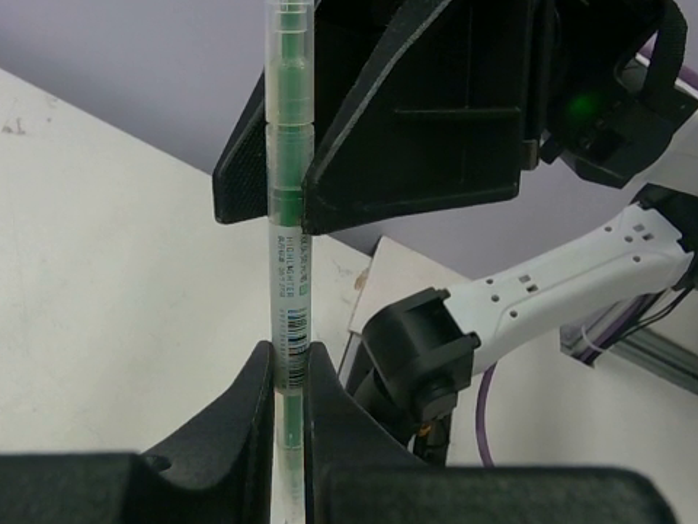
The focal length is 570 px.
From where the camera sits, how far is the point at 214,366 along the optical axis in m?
0.51

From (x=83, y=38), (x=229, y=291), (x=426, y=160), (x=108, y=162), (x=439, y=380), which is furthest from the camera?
(x=83, y=38)

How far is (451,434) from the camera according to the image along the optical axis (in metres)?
0.56

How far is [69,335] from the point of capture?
0.47 metres

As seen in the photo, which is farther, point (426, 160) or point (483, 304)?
point (483, 304)

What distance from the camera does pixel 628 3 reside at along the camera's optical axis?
0.23 metres

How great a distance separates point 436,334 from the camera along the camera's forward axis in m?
0.43

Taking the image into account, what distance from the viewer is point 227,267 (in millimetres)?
608

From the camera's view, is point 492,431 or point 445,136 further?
point 492,431

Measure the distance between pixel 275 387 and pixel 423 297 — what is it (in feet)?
1.09

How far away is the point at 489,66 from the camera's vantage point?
0.16 meters

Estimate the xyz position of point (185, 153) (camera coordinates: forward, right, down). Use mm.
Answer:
(752, -219, -144)

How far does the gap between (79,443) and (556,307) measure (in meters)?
0.38

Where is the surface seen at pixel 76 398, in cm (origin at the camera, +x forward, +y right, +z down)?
(42.9, -21.5, 10.7)

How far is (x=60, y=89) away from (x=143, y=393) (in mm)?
490

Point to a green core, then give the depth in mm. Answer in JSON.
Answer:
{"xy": [288, 155], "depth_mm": 115}

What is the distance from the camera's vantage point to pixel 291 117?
11.3 centimetres

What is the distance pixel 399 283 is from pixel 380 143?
0.58m
